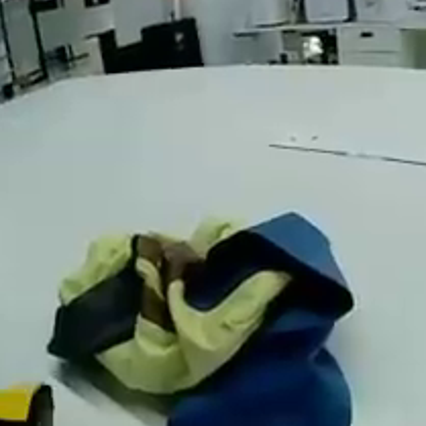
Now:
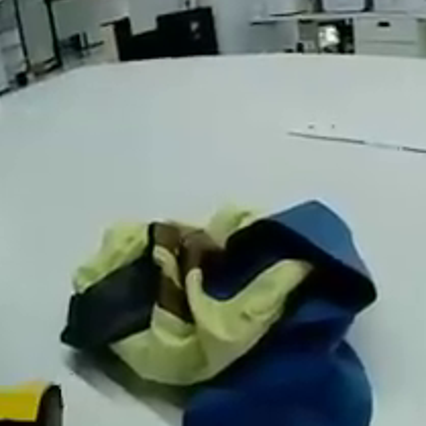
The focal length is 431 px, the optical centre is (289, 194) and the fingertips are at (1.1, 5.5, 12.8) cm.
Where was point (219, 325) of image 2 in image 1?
[200, 334]
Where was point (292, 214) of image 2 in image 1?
[270, 226]
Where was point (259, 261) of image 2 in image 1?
[239, 272]
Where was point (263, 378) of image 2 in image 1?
[245, 385]
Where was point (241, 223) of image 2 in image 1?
[222, 234]
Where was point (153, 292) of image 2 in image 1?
[136, 303]
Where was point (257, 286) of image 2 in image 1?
[237, 296]
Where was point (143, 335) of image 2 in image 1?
[127, 345]
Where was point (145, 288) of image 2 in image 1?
[129, 299]
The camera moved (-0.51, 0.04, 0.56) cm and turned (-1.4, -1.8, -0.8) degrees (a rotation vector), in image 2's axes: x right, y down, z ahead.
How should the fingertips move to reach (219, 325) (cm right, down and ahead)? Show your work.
Match in image 1: (200, 334)
Lens distortion: too large to triangulate
Depth by eye ≈ 22.6 cm
Right of the camera ≈ -3.9 cm
Down from the camera ≈ 7.1 cm
Offset = (right, down, depth) - fingertips = (-3.9, 7.1, 22.6) - (1.1, 5.5, 12.8) = (-5.0, 1.6, 9.8) cm
Between the fingers? no
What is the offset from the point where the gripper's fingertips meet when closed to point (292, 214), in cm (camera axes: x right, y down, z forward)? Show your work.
Match in image 1: (270, 226)
Lens distortion: small
Corrected for the turn = (270, 226) rotated by (1.4, 1.8, 0.8) degrees = (283, 215)
Shift in x = 283 - 292 = -9 px, too small to triangulate
Depth by eye ≈ 26.6 cm
Right of the camera = (x - centre x) * depth / focal length = (292 - 289) * 26.6 / 431 = 0.2 cm
Down from the camera = (y - centre y) * depth / focal length = (214 - 194) * 26.6 / 431 = 1.2 cm
Offset = (right, down, depth) - fingertips = (0.2, 1.2, 26.6) - (1.1, 5.5, 12.8) = (-0.9, -4.3, 13.8) cm
Between the fingers? no
